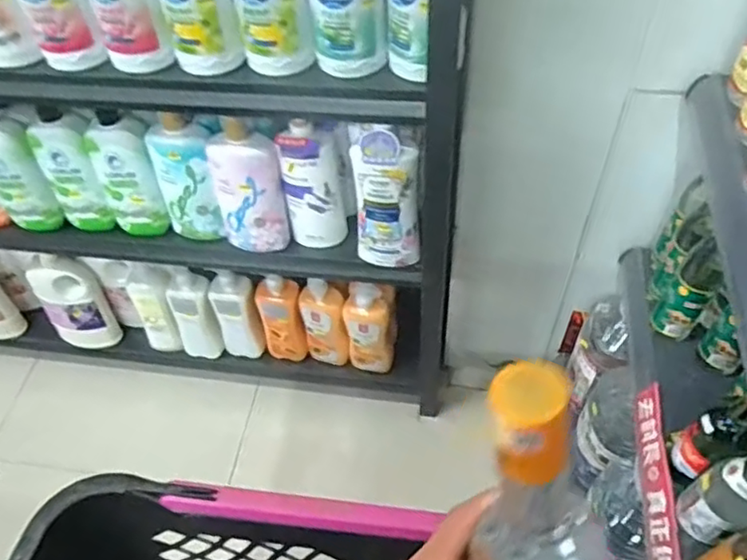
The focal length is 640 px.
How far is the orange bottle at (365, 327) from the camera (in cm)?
132.4
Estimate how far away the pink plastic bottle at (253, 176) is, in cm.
105.8
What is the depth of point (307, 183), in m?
1.030
